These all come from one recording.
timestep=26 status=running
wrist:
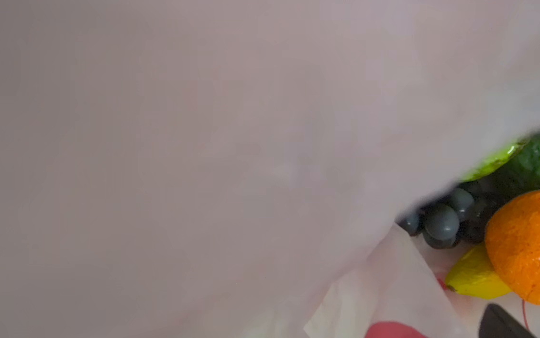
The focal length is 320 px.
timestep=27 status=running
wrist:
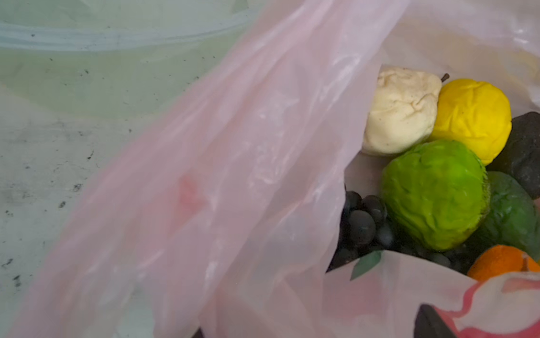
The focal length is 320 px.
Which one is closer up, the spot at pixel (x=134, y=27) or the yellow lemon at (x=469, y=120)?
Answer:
Going with the yellow lemon at (x=469, y=120).
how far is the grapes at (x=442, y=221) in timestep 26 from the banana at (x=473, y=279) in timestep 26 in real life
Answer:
They're about 34 mm apart.
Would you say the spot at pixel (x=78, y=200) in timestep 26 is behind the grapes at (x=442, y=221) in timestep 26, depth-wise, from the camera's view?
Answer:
yes
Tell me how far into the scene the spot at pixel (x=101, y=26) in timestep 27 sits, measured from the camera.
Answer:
About 263 mm from the camera.
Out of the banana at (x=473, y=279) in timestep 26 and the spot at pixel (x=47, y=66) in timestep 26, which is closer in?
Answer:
Closer: the banana at (x=473, y=279) in timestep 26
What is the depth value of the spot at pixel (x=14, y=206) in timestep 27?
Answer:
Somewhere near 218 mm.
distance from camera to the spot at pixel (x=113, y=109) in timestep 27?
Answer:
Close to 244 mm.
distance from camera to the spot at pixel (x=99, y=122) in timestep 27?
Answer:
Close to 240 mm.
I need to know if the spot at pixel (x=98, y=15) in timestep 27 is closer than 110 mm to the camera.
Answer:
no
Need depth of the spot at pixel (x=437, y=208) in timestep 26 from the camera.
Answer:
About 182 mm.
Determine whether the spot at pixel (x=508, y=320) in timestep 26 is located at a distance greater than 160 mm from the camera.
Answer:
no
